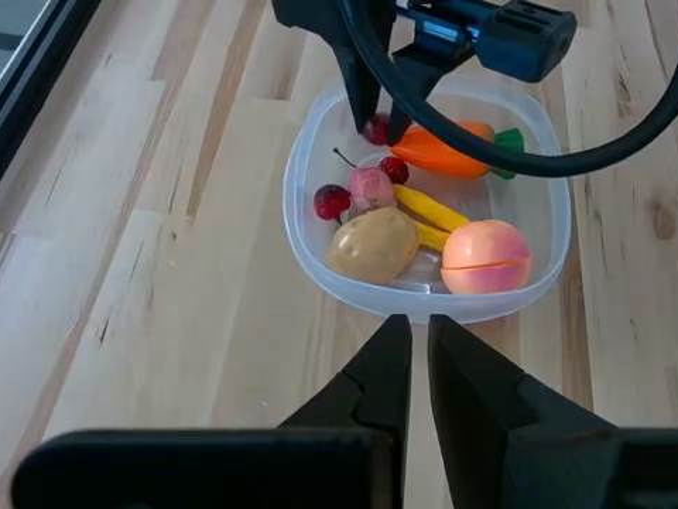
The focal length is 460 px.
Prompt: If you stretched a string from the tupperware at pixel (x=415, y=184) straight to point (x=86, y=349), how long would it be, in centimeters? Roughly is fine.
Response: They're about 24 cm apart.

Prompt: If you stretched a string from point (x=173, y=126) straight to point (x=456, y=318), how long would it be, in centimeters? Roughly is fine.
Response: They're about 26 cm apart.

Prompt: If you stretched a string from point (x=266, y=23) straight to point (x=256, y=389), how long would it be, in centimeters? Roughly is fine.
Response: They're about 32 cm apart.

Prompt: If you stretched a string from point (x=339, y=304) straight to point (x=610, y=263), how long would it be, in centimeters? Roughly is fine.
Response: They're about 19 cm apart.

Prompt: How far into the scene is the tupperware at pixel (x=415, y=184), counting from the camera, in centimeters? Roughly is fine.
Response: 33 cm, roughly.

